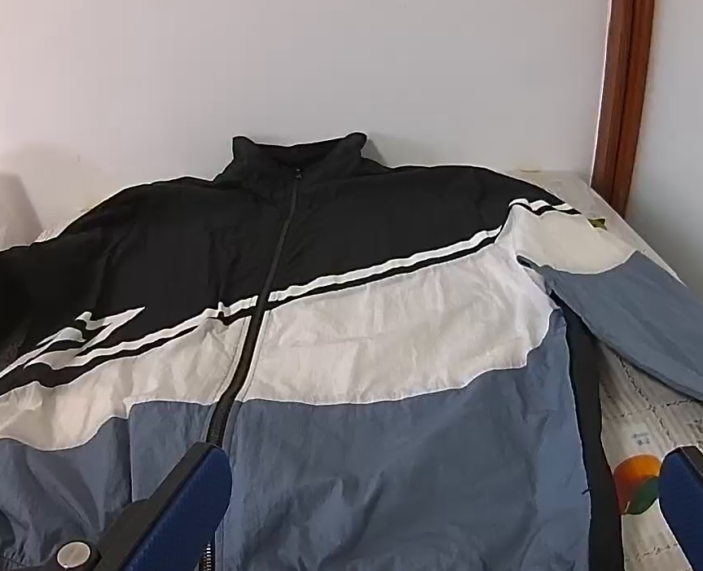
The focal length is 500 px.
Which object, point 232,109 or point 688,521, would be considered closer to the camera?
point 688,521

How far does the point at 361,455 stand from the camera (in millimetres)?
325

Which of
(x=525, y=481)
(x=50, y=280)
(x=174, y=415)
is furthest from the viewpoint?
(x=50, y=280)

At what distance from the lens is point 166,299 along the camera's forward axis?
517mm

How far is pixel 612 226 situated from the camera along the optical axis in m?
0.605

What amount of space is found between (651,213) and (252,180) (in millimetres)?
619

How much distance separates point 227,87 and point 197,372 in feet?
1.602

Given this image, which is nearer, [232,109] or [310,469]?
[310,469]

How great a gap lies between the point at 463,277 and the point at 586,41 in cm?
50.7

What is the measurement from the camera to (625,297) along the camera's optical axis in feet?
1.490

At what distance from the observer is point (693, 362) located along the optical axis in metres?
0.371

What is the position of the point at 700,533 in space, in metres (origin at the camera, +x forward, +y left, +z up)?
(0.072, -0.067, -0.050)

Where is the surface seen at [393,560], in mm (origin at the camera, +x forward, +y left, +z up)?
(258, -19, -157)

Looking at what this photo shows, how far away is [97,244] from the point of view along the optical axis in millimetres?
609

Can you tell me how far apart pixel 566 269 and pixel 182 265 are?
431 mm

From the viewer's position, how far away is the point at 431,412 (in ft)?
1.170

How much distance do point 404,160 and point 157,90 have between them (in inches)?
16.54

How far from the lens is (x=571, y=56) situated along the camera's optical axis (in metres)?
0.707

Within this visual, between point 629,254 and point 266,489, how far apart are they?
477mm

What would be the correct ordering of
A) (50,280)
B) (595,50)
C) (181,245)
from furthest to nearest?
(595,50) > (181,245) > (50,280)

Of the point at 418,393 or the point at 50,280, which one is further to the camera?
the point at 50,280

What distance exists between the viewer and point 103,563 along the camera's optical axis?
0.068m

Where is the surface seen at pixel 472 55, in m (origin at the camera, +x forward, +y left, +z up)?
(0.711, -0.176, 0.362)
